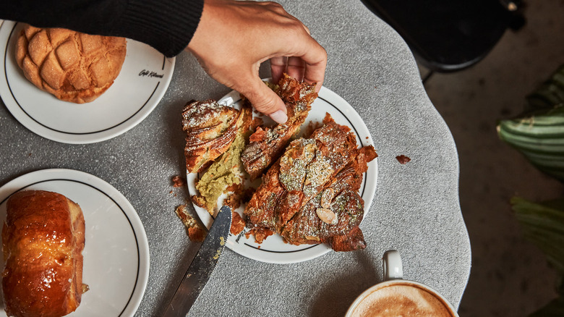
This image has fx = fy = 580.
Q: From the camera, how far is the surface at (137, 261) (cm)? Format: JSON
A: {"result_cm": 53.6}
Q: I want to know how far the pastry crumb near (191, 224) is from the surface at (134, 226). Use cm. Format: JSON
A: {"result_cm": 5.3}
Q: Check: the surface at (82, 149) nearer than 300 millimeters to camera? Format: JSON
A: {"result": false}
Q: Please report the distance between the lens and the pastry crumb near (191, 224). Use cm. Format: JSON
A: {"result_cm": 55.6}
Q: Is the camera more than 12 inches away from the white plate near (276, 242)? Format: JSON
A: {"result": true}
